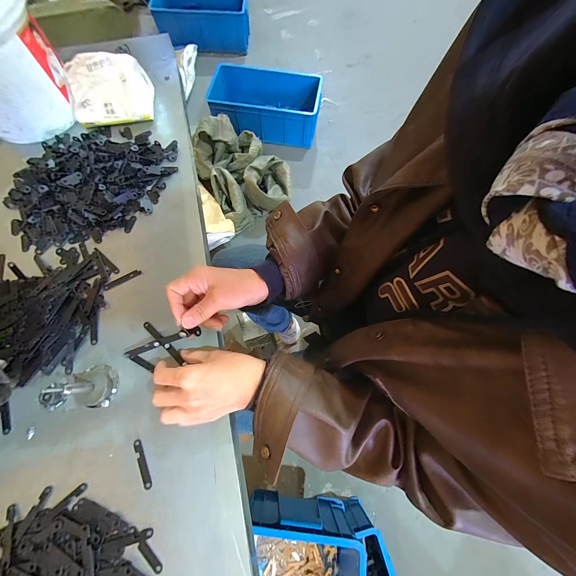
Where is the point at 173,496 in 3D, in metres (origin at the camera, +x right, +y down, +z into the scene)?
(-0.126, 0.229, 0.271)

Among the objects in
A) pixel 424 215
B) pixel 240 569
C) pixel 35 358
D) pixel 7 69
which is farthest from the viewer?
pixel 7 69

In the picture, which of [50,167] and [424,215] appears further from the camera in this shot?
[50,167]

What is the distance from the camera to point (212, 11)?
5.170 ft

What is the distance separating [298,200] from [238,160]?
0.38 m

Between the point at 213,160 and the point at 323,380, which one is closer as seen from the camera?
the point at 323,380

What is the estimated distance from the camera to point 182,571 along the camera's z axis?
0.25 metres

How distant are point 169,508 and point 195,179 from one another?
0.45m

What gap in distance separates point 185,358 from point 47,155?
39.8cm

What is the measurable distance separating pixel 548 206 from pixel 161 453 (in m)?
0.39

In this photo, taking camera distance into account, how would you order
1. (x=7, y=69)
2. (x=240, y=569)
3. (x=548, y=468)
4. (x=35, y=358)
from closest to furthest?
(x=548, y=468) < (x=240, y=569) < (x=35, y=358) < (x=7, y=69)

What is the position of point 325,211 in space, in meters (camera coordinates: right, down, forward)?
(0.048, -0.097, 0.319)

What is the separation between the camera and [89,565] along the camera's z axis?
0.25 metres

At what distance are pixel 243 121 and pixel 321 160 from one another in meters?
0.47

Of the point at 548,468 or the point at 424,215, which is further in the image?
the point at 424,215

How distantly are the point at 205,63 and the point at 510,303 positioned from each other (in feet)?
7.38

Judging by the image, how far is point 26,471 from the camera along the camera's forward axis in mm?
276

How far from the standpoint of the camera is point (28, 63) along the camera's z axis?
366 millimetres

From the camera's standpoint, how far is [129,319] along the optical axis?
337 millimetres

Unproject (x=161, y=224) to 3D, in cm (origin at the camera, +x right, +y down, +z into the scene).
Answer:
(-19.3, -9.6, 38.0)

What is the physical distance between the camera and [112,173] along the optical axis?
393 millimetres

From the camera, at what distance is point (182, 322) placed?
27.0 centimetres

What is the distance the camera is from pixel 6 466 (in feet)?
0.91
